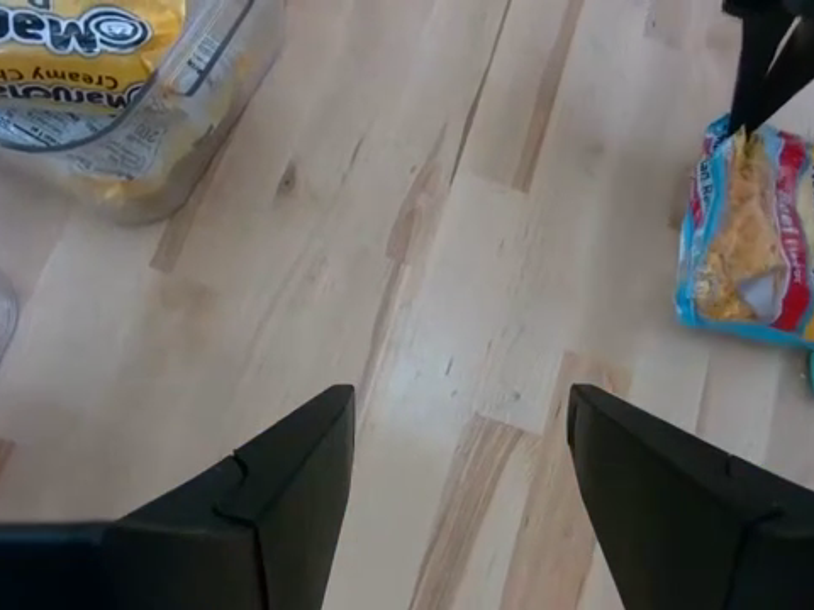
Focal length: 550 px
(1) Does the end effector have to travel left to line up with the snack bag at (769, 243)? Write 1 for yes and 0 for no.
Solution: 0
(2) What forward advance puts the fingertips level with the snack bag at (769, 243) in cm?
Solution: 18.7
